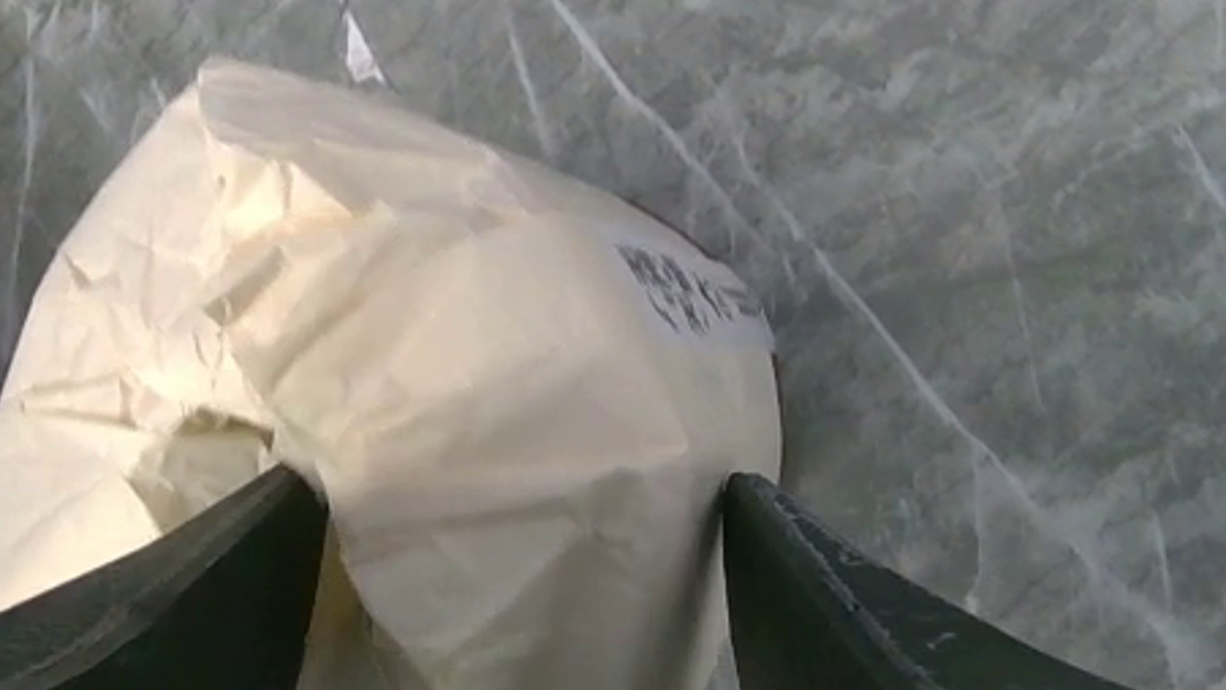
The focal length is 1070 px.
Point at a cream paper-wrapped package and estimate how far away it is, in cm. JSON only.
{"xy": [520, 387], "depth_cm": 11.8}
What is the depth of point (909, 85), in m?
0.219
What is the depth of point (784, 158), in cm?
22.7
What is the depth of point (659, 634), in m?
0.130
